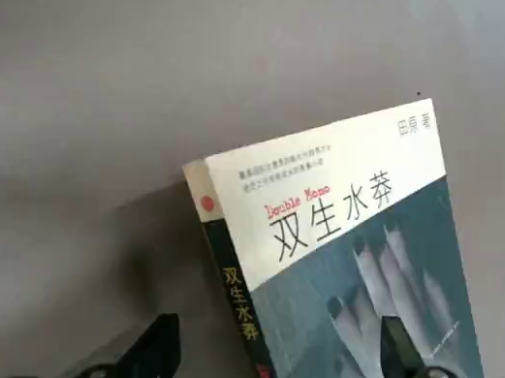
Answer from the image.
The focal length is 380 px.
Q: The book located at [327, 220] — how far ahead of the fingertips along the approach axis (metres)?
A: 0.018 m.
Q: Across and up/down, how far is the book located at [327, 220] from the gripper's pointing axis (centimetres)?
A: 1.9 cm to the right, 4.1 cm up.
